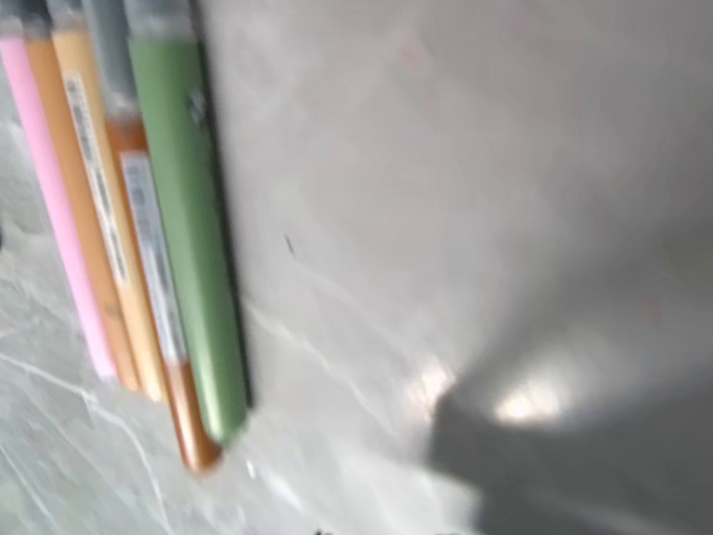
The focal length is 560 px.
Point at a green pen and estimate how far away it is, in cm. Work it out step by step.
Location: (168, 54)
Edge pixels: (141, 110), (207, 99)
Apparent span = √((207 − 141)² + (110 − 99)²) = 67 px
Physical span ≈ 1.2 cm
Depth = focal length × physical span / apparent span = 560 × 1.2 / 67 = 10.0 cm
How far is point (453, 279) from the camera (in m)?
0.089
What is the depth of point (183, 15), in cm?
10.0
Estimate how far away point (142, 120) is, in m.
0.110
